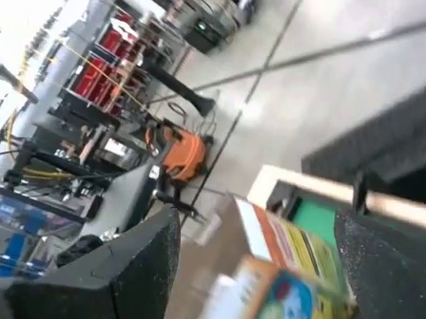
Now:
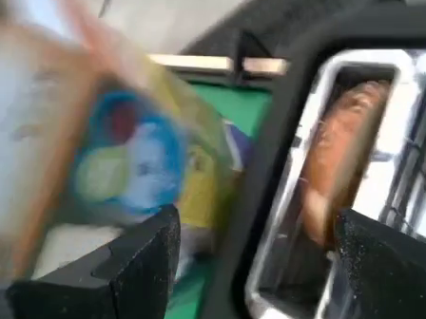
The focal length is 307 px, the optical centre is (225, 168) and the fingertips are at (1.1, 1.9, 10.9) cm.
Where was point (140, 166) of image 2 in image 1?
[288, 313]
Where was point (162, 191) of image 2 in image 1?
out of view
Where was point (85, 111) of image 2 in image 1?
[267, 290]
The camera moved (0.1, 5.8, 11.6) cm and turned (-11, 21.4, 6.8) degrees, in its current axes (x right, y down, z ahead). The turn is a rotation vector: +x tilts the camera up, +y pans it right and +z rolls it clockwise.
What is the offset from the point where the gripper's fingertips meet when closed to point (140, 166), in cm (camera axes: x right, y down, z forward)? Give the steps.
Same point in image 1: (288, 313)
Lens distortion: small
Corrected for the turn = (288, 313) rotated by (11, -21.4, -6.8) degrees = (184, 243)
Parallax in y = 243 - 166 = 77 px
Pixels from centre = 243 - 168 = 75 px
Depth = (focal length * move down - pixels from centre * move ahead) / parallax = (307 * 5.8 - 75 * 11.6) / 77 = (1780.6 - 870) / 77 = 910.6 / 77 = 11.8 cm
Right of the camera = (x - centre x) * depth / focal length = (140 - 225) * 11.8 / 307 = -3.3 cm
Down from the camera = (y - centre y) * depth / focal length = (166 - 168) * 11.8 / 307 = -0.1 cm
Offset = (right, down, depth) - fingertips = (-3.3, -0.1, 11.8) - (1.1, 1.9, 10.9) = (-4.4, -2.0, 0.9) cm
Between the fingers? maybe
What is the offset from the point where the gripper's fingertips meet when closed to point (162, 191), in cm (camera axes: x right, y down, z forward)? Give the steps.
Same point in image 1: out of view, so can't triangulate
Depth ≈ 13.4 cm
Right of the camera = (x - centre x) * depth / focal length = (162 - 225) * 13.4 / 307 = -2.7 cm
Down from the camera = (y - centre y) * depth / focal length = (191 - 168) * 13.4 / 307 = 1.0 cm
Offset = (right, down, depth) - fingertips = (-2.7, 1.0, 13.4) - (1.1, 1.9, 10.9) = (-3.8, -0.9, 2.5) cm
Between the fingers? no
